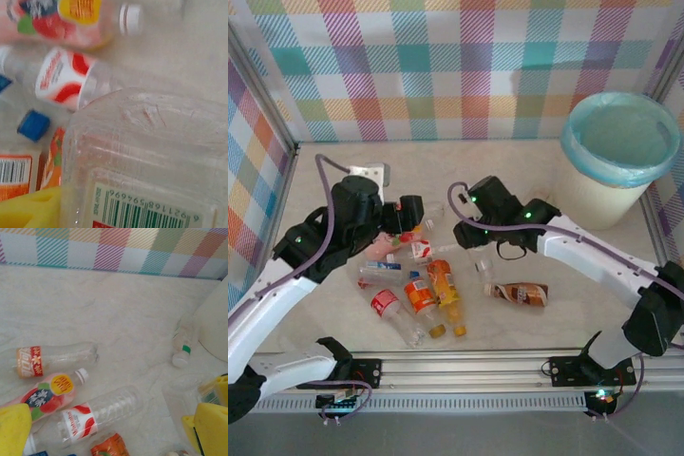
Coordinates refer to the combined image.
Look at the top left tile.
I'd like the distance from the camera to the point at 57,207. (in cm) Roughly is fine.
8
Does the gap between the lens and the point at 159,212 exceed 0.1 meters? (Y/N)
N
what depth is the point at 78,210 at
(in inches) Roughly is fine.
3
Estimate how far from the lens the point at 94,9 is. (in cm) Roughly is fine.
26
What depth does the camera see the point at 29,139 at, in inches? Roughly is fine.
13
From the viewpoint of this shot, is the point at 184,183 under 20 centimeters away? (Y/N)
Y
